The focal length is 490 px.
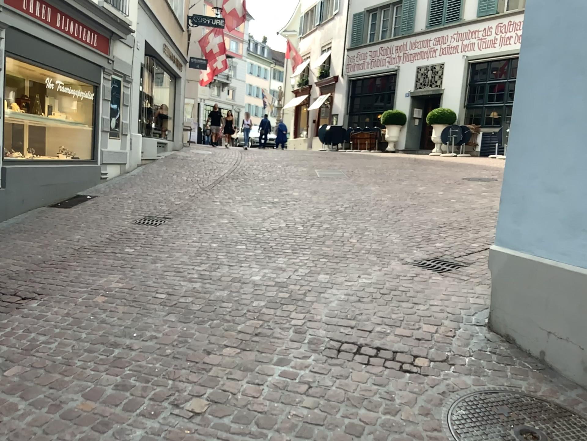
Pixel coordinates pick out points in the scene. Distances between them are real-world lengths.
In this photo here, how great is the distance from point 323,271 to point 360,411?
6.89 ft

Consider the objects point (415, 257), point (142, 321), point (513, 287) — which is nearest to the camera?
point (513, 287)

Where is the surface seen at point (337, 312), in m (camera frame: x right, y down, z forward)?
(0.34, 0.64, 3.39)

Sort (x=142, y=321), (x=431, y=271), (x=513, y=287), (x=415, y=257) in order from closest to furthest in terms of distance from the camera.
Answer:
(x=513, y=287), (x=142, y=321), (x=431, y=271), (x=415, y=257)

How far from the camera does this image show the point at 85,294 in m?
3.80

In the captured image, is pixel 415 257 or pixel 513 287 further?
pixel 415 257

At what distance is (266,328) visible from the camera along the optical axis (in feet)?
10.3

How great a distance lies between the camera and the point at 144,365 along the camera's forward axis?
106 inches

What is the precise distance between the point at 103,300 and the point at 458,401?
257cm

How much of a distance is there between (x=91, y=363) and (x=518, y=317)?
8.18 ft

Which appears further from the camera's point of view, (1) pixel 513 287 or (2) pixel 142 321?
(2) pixel 142 321

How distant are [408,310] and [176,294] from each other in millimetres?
1740

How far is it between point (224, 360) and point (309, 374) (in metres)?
0.49

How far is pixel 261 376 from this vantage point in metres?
2.56

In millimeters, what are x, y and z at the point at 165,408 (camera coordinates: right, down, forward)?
(-576, 875, 2275)

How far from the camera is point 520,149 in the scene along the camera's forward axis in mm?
2988

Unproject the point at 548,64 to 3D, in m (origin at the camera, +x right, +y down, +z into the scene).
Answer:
(1.50, -0.90, 2.82)

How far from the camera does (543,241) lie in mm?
2852

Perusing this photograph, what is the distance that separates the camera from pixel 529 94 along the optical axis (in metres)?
2.93

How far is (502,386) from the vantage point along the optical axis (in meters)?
2.53

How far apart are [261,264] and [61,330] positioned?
1.88 m

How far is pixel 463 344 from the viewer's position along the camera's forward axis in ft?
9.68
